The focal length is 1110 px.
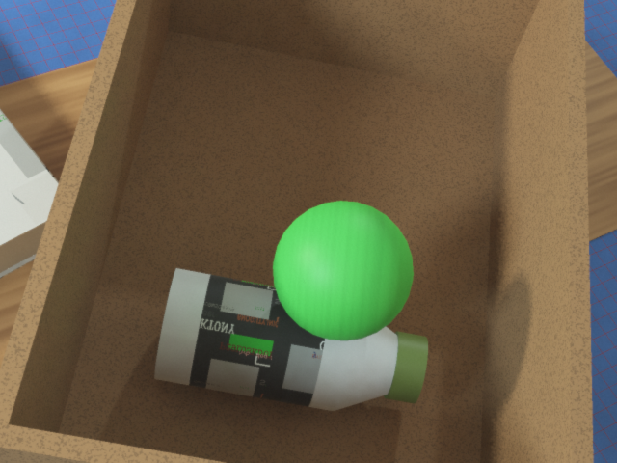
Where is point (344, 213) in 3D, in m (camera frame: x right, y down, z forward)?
(0.014, -0.007, 0.433)

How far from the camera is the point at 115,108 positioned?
1.496 feet

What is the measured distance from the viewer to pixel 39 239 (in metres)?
0.51

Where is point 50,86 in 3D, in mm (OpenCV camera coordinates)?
(-134, -75, 577)

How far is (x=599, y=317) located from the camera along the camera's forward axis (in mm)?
552

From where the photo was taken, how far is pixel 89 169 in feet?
1.37

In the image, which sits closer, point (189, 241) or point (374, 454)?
point (374, 454)

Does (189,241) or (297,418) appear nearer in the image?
(297,418)

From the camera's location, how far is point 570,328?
15.84 inches

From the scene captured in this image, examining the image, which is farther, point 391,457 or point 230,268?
point 230,268

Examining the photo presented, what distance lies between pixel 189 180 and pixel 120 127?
7.5 centimetres

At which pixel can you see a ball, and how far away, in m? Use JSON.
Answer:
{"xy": [343, 270], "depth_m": 0.421}

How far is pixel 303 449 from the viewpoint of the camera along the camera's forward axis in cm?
48.6

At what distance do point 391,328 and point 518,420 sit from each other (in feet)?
0.31

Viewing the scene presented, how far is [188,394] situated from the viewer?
1.614 ft

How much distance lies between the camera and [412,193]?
0.57 metres

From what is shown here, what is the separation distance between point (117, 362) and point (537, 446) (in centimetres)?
19.1

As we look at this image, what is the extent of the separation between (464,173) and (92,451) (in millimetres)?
296

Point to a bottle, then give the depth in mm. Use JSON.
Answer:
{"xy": [277, 350], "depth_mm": 460}
